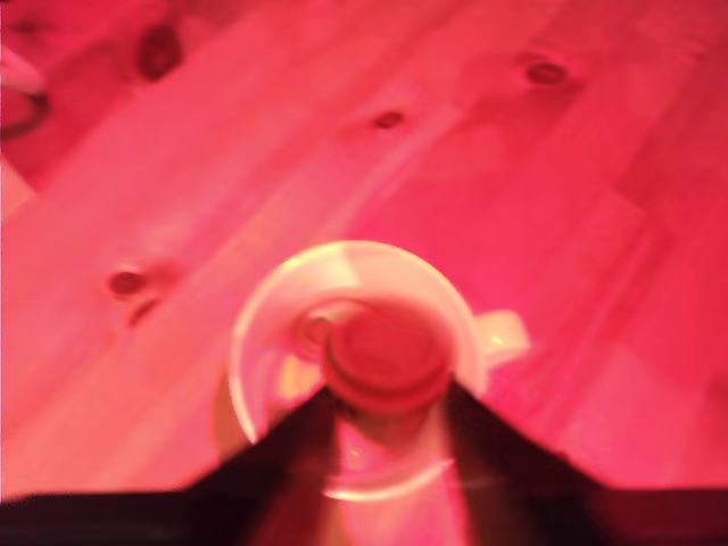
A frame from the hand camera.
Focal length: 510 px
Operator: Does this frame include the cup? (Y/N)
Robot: Y
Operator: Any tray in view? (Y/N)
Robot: N
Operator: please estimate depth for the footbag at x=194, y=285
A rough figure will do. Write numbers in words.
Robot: footbag not visible
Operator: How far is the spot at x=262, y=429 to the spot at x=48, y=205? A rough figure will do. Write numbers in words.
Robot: one hundred seventy-seven millimetres
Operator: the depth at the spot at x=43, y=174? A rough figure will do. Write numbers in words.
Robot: two hundred fifty-eight millimetres
